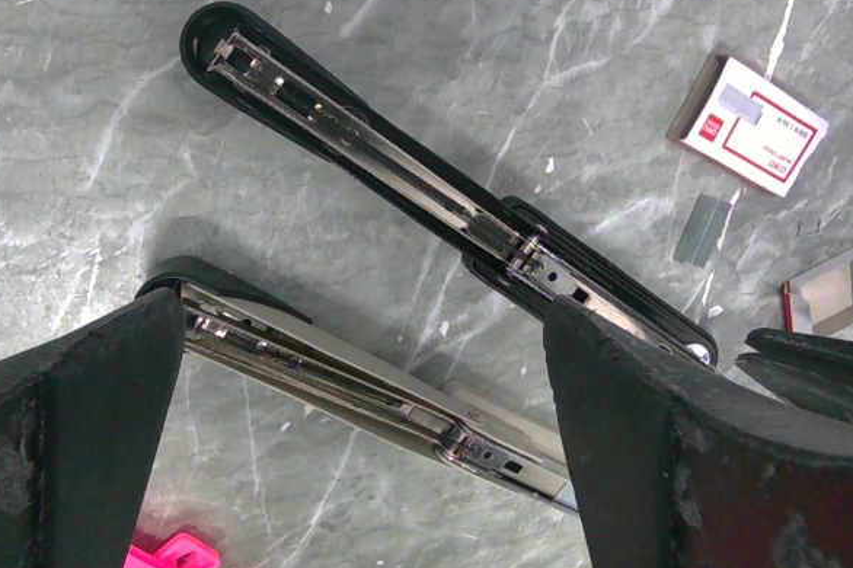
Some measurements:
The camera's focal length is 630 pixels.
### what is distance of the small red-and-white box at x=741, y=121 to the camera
26.6 cm

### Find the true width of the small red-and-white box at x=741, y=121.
3.9 cm

